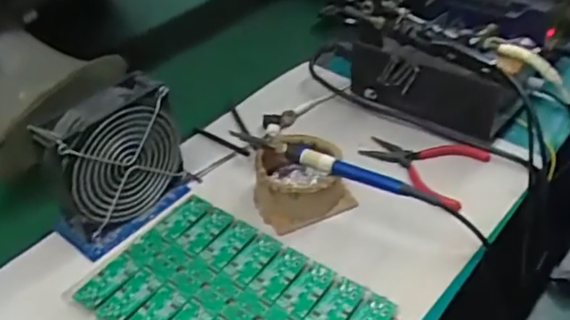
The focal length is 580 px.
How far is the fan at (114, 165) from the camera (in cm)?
53.9
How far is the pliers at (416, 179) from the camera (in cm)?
58.9
